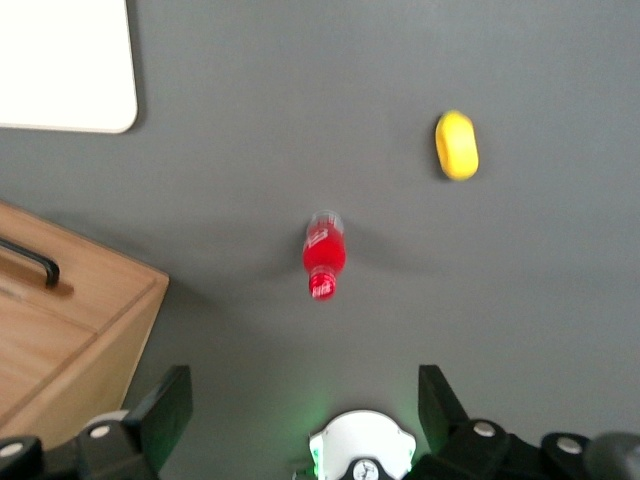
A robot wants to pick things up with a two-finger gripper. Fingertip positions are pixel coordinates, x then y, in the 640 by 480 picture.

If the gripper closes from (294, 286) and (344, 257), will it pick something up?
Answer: Yes

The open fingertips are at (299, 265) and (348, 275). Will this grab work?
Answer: Yes

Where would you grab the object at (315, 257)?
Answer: [[299, 270], [345, 270]]

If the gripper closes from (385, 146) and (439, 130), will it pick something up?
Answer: No

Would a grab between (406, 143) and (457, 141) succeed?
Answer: No

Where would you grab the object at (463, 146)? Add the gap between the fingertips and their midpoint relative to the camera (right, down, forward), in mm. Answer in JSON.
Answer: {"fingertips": [[427, 157], [482, 147]], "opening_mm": 73, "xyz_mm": [170, -115, 503]}

